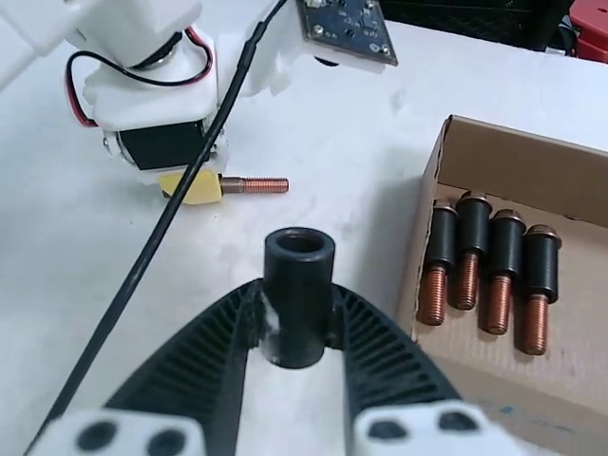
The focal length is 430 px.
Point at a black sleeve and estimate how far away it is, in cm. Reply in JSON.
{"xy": [298, 290], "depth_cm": 11.9}
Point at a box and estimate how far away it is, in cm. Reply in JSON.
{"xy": [570, 218], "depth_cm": 26.6}
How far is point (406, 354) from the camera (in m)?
0.099
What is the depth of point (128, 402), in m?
0.081
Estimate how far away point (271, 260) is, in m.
0.120
